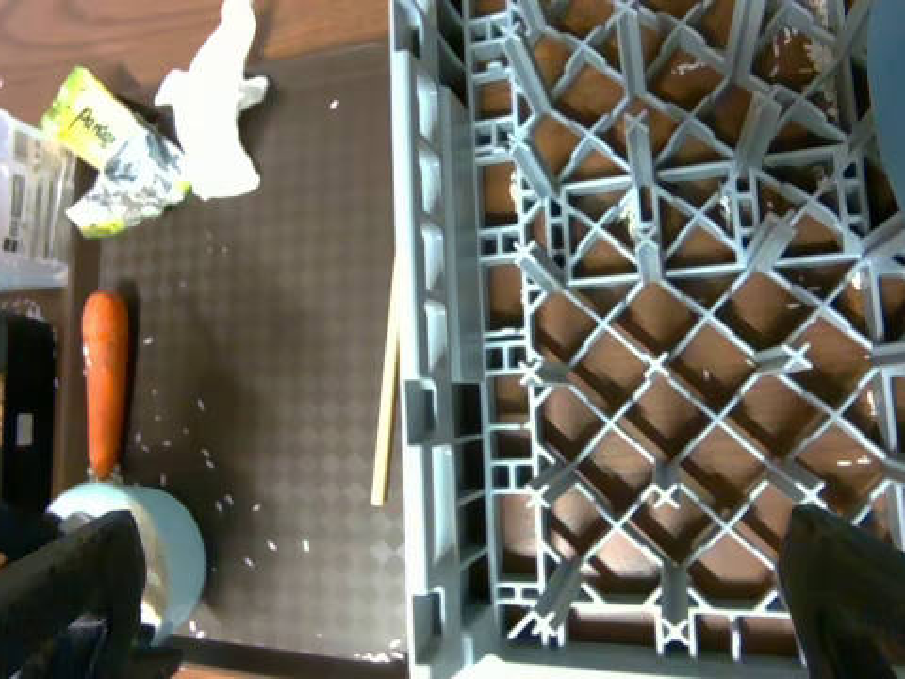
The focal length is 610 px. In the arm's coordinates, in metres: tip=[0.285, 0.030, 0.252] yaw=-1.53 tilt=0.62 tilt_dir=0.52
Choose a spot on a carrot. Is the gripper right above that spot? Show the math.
Carrot: at (104, 317)
Where the gripper would land: (616, 452)
Gap right in the picture ≈ -0.353 m
Gap up in the picture ≈ 0.085 m
Picture right, in the arm's axes = (cos(yaw), sin(yaw)) = (cos(-1.53), sin(-1.53)) = (0.041, -0.999)
Picture up, in the arm's axes = (-sin(yaw), cos(yaw)) = (0.999, 0.041)
Move = gap right × picture right + gap up × picture up = -0.353 × (0.041, -0.999) + 0.085 × (0.999, 0.041) = (0.070, 0.356) m
Goal = tip + move = (0.285, 0.030) + (0.070, 0.356) = (0.355, 0.386) m
Distance to move = √(0.070² + 0.356²) = 0.363 m
Lined up (within 0.02 m)? 0.363 ≥ 0.02, so no
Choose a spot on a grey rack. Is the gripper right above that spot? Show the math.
Grey rack: at (460, 53)
Where the gripper would land: (616, 452)
Gap right in the picture ≈ -0.086 m
Gap up in the picture ≈ 0.239 m
Picture right, in the arm's axes = (cos(yaw), sin(yaw)) = (cos(-1.53), sin(-1.53)) = (0.041, -0.999)
Picture up, in the arm's axes = (-sin(yaw), cos(yaw)) = (0.999, 0.041)
Move = gap right × picture right + gap up × picture up = -0.086 × (0.041, -0.999) + 0.239 × (0.999, 0.041) = (0.235, 0.096) m
Goal = tip + move = (0.285, 0.030) + (0.235, 0.096) = (0.520, 0.126) m
Distance to move = √(0.235² + 0.096²) = 0.254 m
Lined up (within 0.02 m)? 0.254 ≥ 0.02, so no
